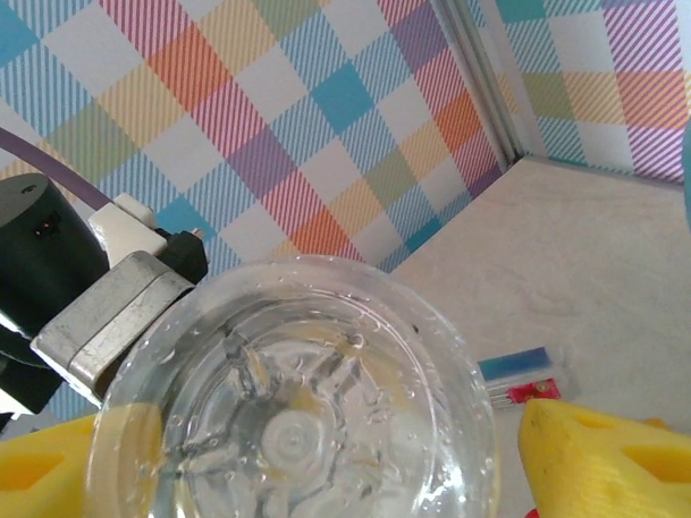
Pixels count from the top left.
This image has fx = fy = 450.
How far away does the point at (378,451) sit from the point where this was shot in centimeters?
The distance between the camera and the point at (378,451) comes out to 9.6cm.
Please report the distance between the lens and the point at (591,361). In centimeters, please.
From where the picture was taken, the point at (591,361) is about 52.2cm away.
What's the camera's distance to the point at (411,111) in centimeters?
The point at (411,111) is at a depth of 80.7cm.
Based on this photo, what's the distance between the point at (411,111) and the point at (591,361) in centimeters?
Straight-line distance, the point at (411,111) to the point at (591,361): 50.7cm.
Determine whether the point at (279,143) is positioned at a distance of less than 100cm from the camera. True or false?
true
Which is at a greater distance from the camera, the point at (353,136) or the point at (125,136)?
Out of the point at (353,136) and the point at (125,136), the one further from the camera is the point at (353,136).
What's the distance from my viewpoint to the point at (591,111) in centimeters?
The camera depth at the point at (591,111) is 69.5cm.
